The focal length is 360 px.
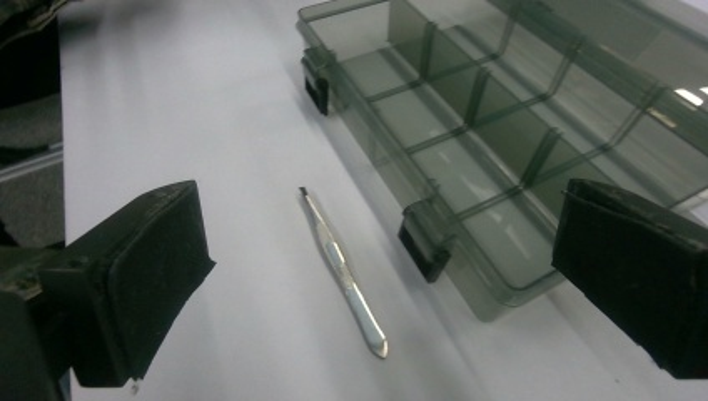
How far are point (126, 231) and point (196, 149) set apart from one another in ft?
0.533

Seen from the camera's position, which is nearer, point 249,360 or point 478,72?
point 249,360

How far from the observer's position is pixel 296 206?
7.43 inches

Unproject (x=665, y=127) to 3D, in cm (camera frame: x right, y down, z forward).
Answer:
(15.2, -3.6, 17.5)

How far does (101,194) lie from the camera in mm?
200

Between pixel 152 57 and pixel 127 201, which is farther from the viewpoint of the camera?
pixel 152 57

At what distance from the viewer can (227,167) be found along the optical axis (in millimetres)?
206

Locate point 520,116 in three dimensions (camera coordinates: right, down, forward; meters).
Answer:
(0.079, -0.040, 0.170)

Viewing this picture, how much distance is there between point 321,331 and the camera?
0.496 feet

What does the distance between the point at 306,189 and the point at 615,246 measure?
0.139m

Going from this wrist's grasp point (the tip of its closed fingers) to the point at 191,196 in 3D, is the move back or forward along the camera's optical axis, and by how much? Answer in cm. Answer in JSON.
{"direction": "back", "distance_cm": 2.9}

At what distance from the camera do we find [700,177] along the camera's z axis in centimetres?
17.2

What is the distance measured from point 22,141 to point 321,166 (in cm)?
146.4

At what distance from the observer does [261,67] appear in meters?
0.258

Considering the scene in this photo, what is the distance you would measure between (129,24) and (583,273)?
1.199 feet

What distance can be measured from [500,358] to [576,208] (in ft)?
0.287

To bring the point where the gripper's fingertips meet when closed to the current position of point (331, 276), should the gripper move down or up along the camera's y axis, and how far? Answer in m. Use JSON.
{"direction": "down", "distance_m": 0.026}

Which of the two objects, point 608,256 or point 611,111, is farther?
point 611,111

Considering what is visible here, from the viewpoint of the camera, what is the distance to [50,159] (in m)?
1.131

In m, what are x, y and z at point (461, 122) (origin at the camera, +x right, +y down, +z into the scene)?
(0.065, -0.047, 0.215)

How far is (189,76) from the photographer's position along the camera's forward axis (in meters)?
0.256

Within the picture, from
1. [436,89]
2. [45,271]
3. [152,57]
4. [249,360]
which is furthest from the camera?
[152,57]

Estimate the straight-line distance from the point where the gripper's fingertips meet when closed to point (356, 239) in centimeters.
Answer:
6.4

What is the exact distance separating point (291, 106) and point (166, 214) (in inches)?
6.71

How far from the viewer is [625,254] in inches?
2.74

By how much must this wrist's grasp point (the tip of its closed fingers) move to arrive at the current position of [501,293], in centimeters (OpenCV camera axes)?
(4.1, 2.2, 0.8)

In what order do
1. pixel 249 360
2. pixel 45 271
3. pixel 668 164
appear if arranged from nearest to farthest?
pixel 45 271, pixel 249 360, pixel 668 164
